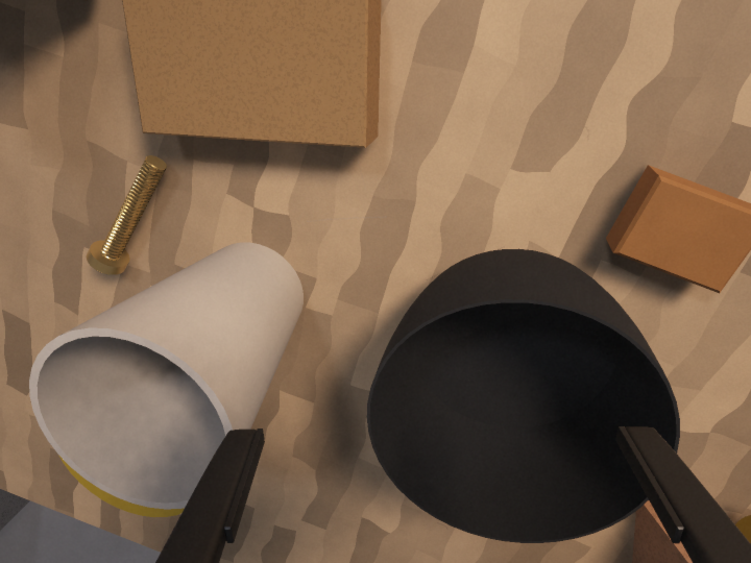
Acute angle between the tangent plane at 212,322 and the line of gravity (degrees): 6
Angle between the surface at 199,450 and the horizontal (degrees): 84
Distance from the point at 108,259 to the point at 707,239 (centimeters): 26.4
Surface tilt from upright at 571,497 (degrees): 3
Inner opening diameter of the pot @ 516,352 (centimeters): 10.9
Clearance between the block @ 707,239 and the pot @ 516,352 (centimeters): 1.3
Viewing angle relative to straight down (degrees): 27
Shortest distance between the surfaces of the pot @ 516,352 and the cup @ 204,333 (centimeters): 4.0
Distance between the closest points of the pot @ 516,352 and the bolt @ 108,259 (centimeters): 12.7
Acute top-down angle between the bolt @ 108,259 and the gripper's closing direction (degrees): 53
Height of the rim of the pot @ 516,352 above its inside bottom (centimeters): 6.3
